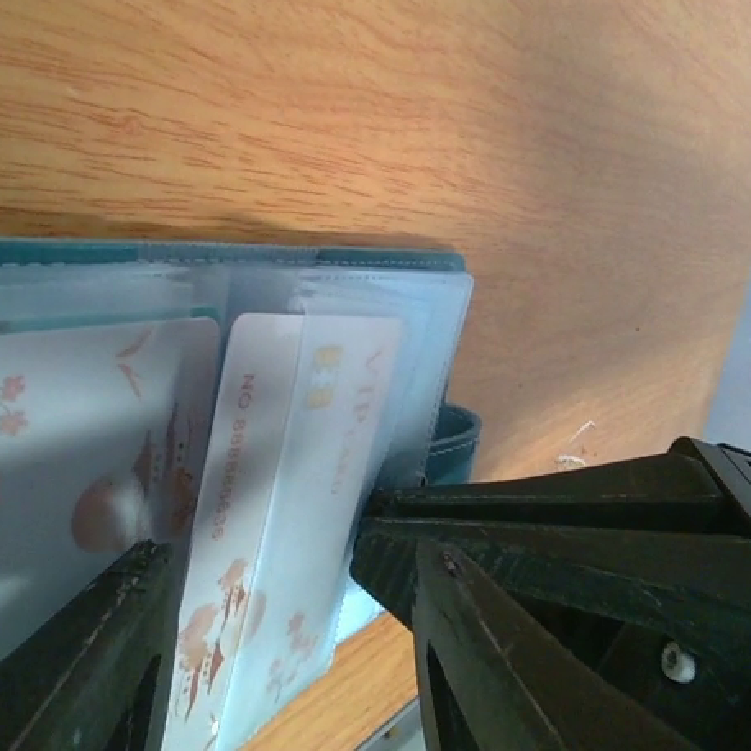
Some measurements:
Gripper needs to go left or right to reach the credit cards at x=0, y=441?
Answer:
From what I can see, left.
